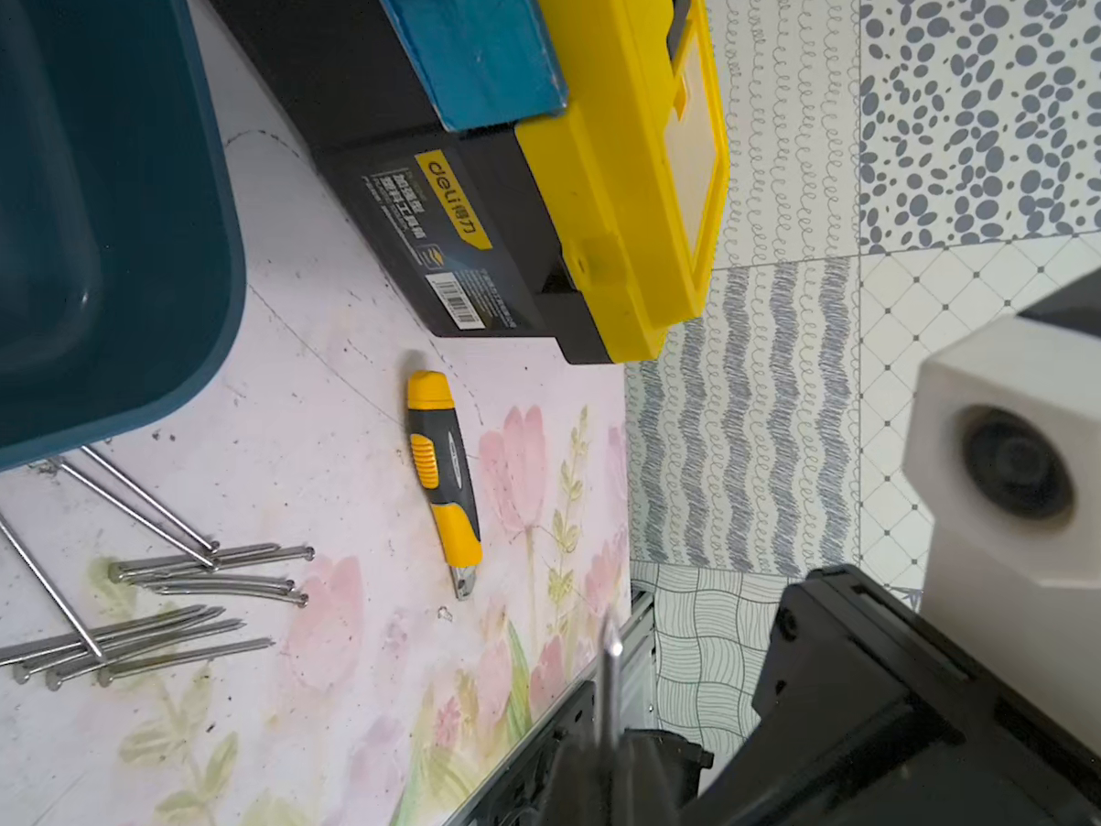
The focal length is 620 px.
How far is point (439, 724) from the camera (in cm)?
41.9
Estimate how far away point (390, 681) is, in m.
0.37
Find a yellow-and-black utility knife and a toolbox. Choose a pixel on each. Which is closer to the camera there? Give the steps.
Yellow-and-black utility knife: at (439, 451), depth ≈ 38.4 cm
Toolbox: at (476, 42), depth ≈ 22.6 cm
Comparison: 22.6 < 38.4
Closer to the camera: toolbox
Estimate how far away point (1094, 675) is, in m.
0.12
